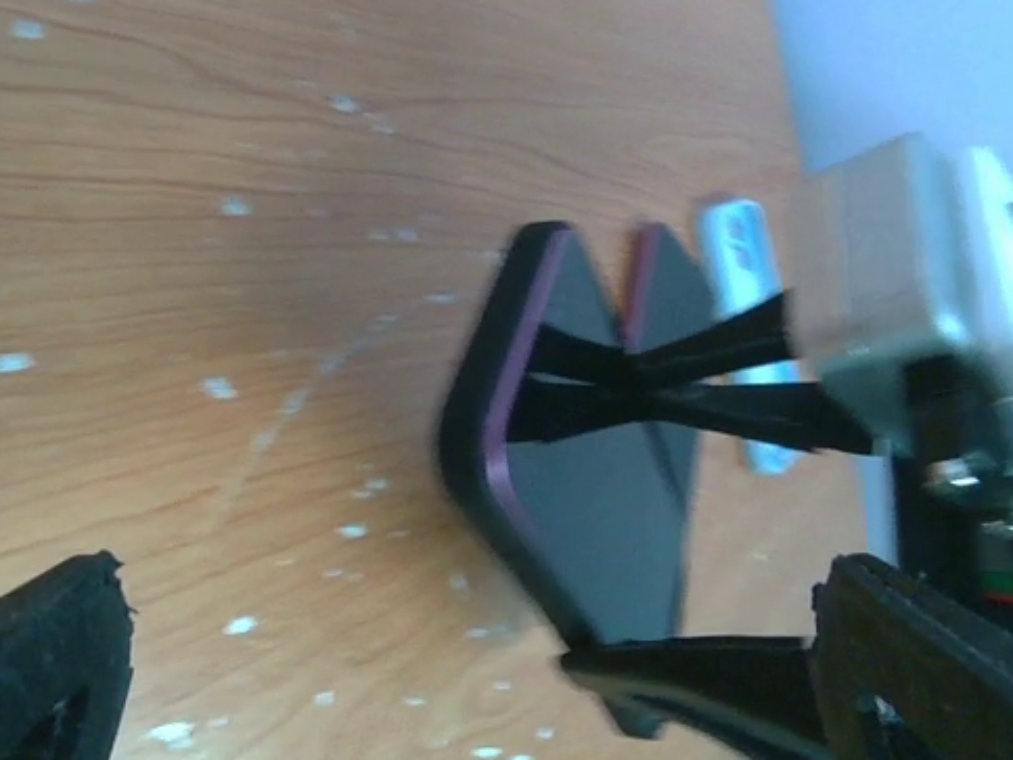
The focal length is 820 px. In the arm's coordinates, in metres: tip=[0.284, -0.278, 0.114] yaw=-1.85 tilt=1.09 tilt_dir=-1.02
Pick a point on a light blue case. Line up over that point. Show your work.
Light blue case: pixel (737, 241)
Spot straight below the gripper: (43, 580)
Error right in the picture ≈ 0.372 m
Error up in the picture ≈ 0.176 m
Picture right, in the arm's axes = (cos(yaw), sin(yaw)) = (cos(-1.85), sin(-1.85)) = (-0.276, -0.961)
Picture up, in the arm's axes = (-sin(yaw), cos(yaw)) = (0.961, -0.276)
Move = error right · picture right + error up · picture up = 0.372 · (-0.276, -0.961) + 0.176 · (0.961, -0.276) = (0.066, -0.406) m
Target = tip + move = (0.284, -0.278) + (0.066, -0.406) = (0.350, -0.684) m
Distance to move = √(0.066² + (-0.406)²) = 0.411 m
Lined up already (within 0.02 m)? 0.411 ≥ 0.02, so no
